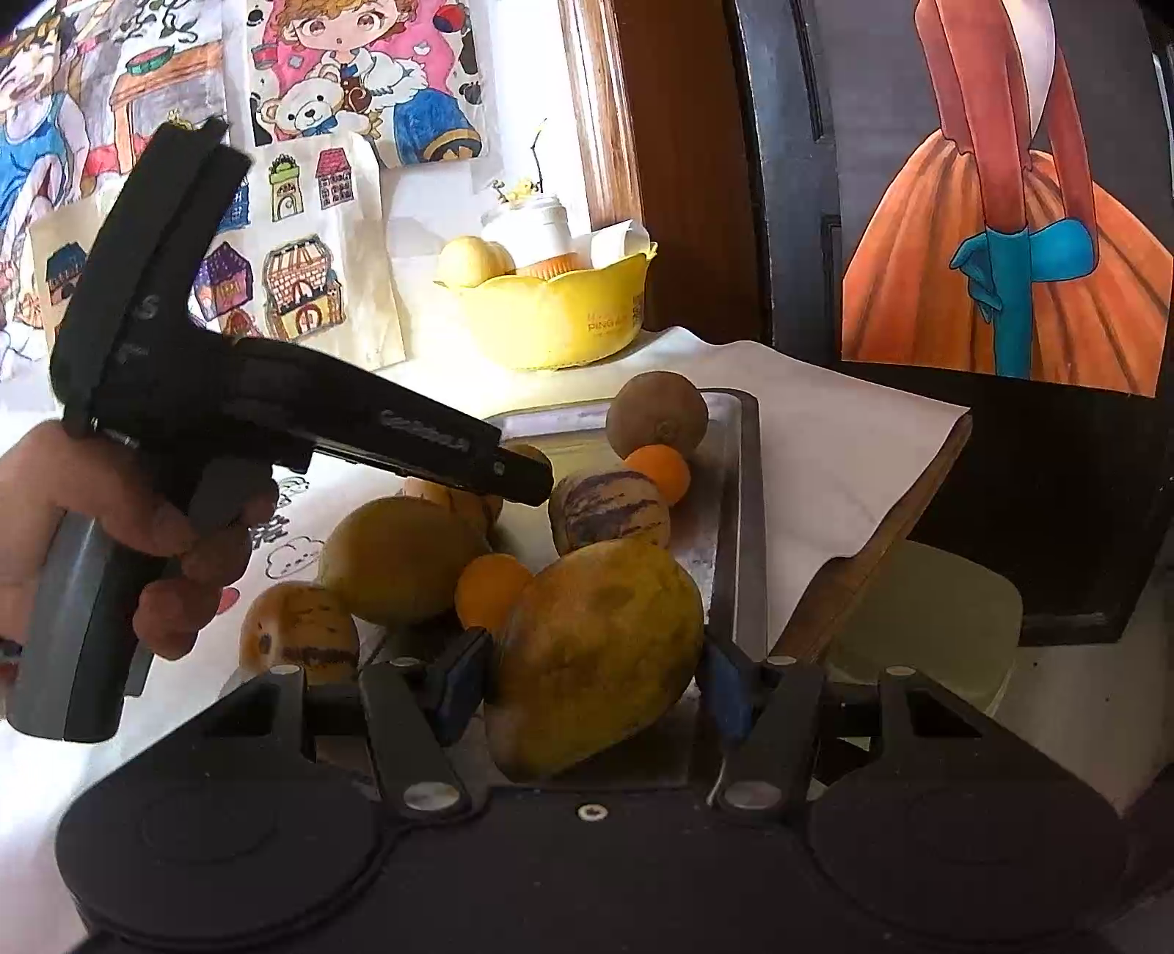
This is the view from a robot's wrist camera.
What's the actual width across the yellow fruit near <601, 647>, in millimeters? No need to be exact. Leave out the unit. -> 54
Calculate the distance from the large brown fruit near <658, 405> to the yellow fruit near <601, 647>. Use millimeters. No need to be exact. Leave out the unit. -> 183
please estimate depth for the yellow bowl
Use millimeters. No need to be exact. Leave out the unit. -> 447
